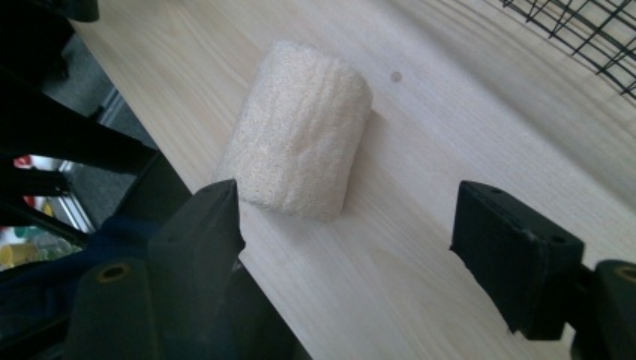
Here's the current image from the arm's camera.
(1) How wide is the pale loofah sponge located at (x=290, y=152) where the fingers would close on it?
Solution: The span of the pale loofah sponge located at (x=290, y=152) from edge to edge is 0.057 meters.
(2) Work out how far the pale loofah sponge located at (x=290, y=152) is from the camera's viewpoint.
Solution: Along the camera's viewing axis, the pale loofah sponge located at (x=290, y=152) is 0.142 meters out.
